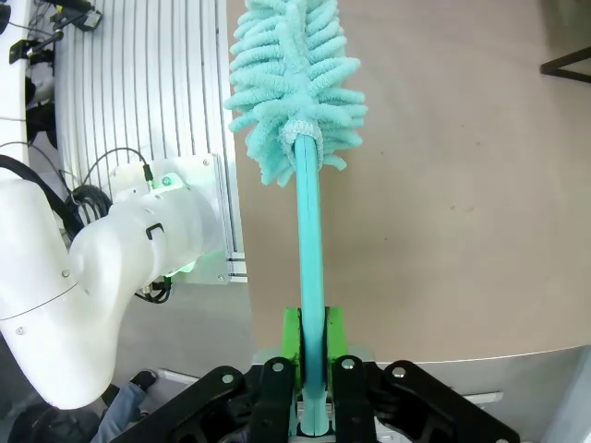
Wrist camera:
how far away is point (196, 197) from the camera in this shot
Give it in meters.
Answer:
0.50
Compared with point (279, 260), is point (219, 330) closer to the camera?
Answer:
No.
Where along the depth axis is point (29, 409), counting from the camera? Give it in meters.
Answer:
1.40
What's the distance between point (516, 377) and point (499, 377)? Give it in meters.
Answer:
0.10
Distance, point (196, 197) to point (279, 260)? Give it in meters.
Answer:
0.17
